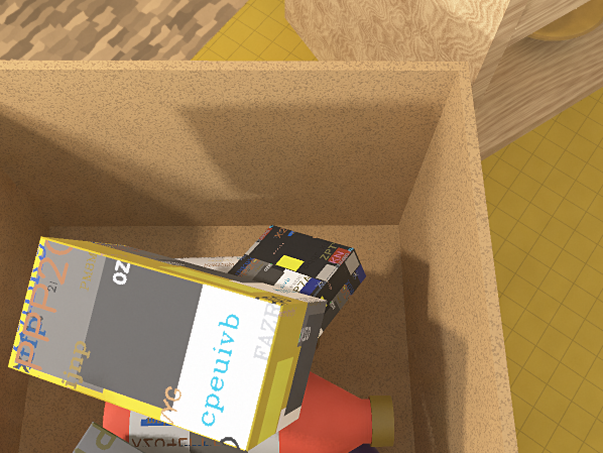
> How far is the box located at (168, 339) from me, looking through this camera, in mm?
298 mm
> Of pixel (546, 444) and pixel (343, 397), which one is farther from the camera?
pixel (546, 444)
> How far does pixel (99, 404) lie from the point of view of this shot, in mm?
512 mm
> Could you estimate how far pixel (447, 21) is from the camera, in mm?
425 mm
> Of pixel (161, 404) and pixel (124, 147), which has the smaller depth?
pixel (161, 404)
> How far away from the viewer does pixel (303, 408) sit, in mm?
392 mm
